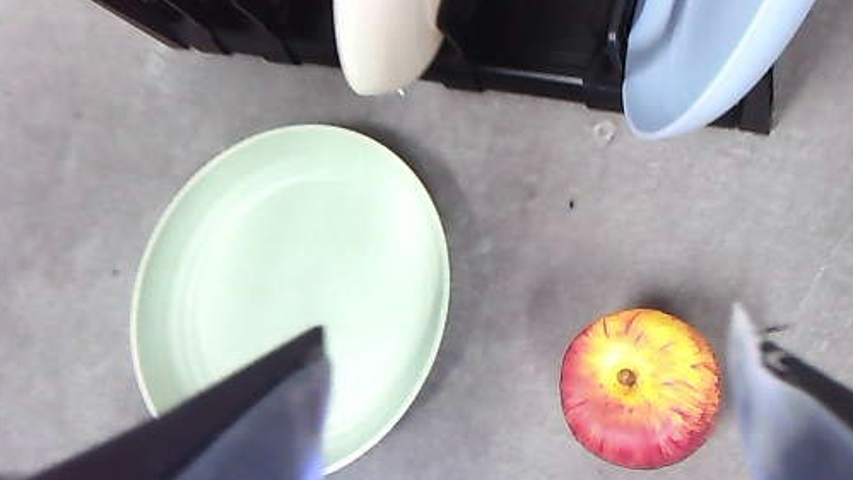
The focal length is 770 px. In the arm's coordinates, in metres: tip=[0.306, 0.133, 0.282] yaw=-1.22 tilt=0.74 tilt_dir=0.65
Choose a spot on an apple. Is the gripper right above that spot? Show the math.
Apple: pixel (643, 388)
Going straight down, the gripper lands at: (661, 417)
Gap right in the picture: about -0.007 m
Gap up in the picture: about 0.012 m
Picture right, in the arm's axes = (cos(yaw), sin(yaw)) = (cos(-1.22), sin(-1.22)) = (0.344, -0.939)
Picture up, in the arm's axes = (-sin(yaw), cos(yaw)) = (0.939, 0.344)
Move = gap right * picture right + gap up * picture up = -0.007 * (0.344, -0.939) + 0.012 * (0.939, 0.344) = (0.009, 0.011) m
Goal = tip + move = (0.306, 0.133) + (0.009, 0.011) = (0.315, 0.144) m
Length of the move = sqrt(0.009^2 + 0.011^2) = 0.014 m
Lined up (within 0.02 m)? 0.014 < 0.02, so yes
